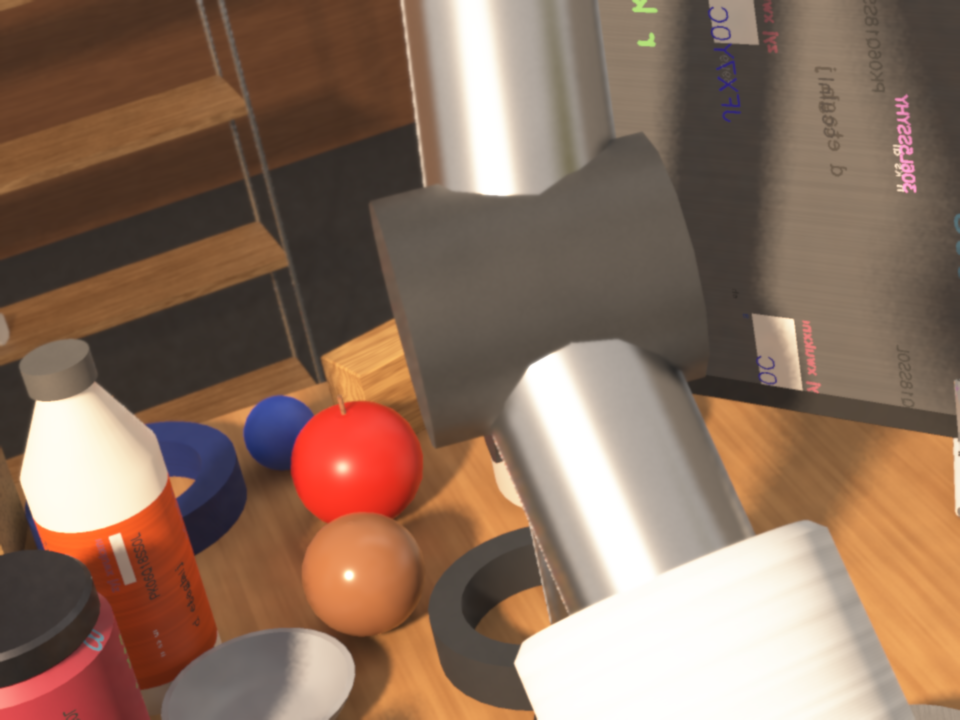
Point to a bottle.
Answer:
(114, 514)

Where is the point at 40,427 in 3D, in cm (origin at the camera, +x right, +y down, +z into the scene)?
(-18.6, 2.9, 82.4)

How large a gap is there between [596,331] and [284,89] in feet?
11.362

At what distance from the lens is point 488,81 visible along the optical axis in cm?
41.1

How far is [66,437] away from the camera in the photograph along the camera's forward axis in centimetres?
81.9

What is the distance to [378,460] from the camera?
0.943 meters

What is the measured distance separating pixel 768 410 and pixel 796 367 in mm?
217

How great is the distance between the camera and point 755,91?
731 mm

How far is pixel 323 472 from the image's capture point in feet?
3.097

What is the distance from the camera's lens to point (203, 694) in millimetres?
866

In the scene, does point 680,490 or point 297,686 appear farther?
point 297,686

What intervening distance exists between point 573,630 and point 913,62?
366 mm

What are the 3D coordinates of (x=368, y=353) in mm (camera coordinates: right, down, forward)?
(-59, -3, 1033)

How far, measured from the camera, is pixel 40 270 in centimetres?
364.2

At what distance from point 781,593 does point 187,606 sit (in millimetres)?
524

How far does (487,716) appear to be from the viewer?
833 mm

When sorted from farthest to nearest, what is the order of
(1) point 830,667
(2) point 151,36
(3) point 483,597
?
(2) point 151,36, (3) point 483,597, (1) point 830,667

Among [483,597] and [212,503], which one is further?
[212,503]
